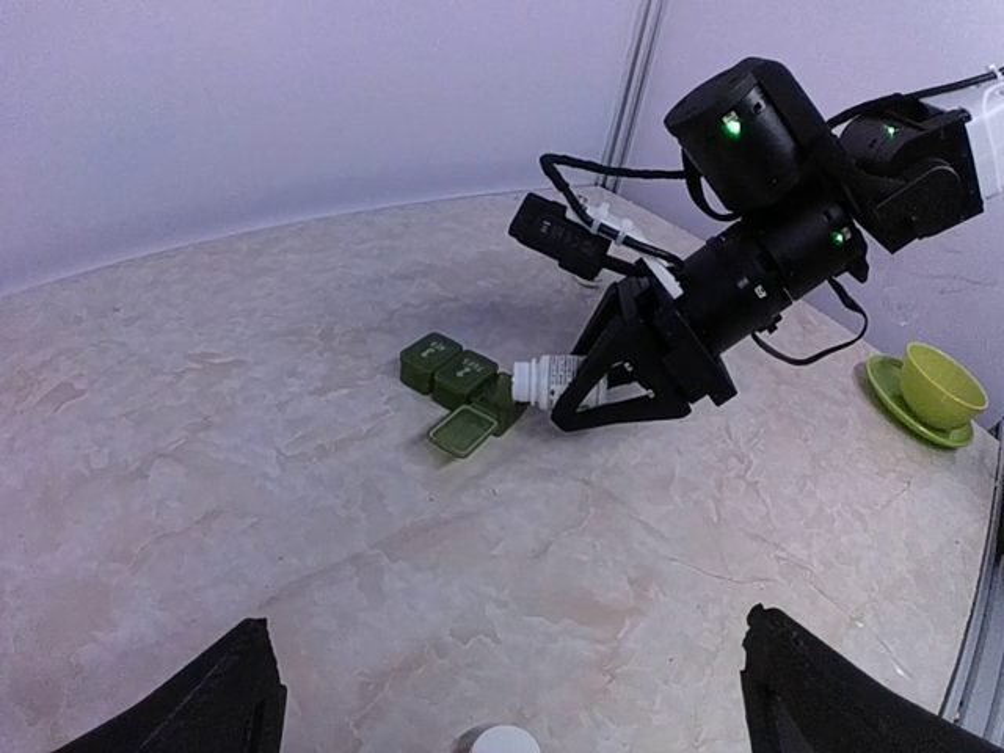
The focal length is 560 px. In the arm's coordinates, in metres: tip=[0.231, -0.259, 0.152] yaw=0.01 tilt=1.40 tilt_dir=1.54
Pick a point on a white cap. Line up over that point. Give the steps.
White cap: pixel (507, 733)
Spot straight below the gripper: below the image
Error right in the image ≈ 0.023 m
Error up in the image ≈ 0.026 m
Image right, in the arm's axes = (cos(yaw), sin(yaw)) = (cos(0.01), sin(0.01)) = (1.000, 0.010)
Image up, in the arm's axes = (-sin(yaw), cos(yaw)) = (-0.010, 1.000)
Move = error right × image right + error up × image up = 0.023 × (1.000, 0.010) + 0.026 × (-0.010, 1.000) = (0.023, 0.026) m
New position = tip + move = (0.231, -0.259) + (0.023, 0.026) = (0.254, -0.233) m
Length of the move = √(0.023² + 0.026²) = 0.035 m
Lined up already (within 0.02 m)? 0.035 ≥ 0.02, so no
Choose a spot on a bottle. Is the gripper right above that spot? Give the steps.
Bottle: pixel (542, 380)
Spot straight below the gripper: below the image
Error right in the image ≈ 0.041 m
Error up in the image ≈ 0.220 m
Image right, in the arm's axes = (cos(yaw), sin(yaw)) = (cos(0.01), sin(0.01)) = (1.000, 0.010)
Image up, in the arm's axes = (-sin(yaw), cos(yaw)) = (-0.010, 1.000)
Move = error right × image right + error up × image up = 0.041 × (1.000, 0.010) + 0.220 × (-0.010, 1.000) = (0.039, 0.220) m
New position = tip + move = (0.231, -0.259) + (0.039, 0.220) = (0.270, -0.039) m
Length of the move = √(0.039² + 0.220²) = 0.223 m
Lined up (within 0.02 m)? 0.223 ≥ 0.02, so no
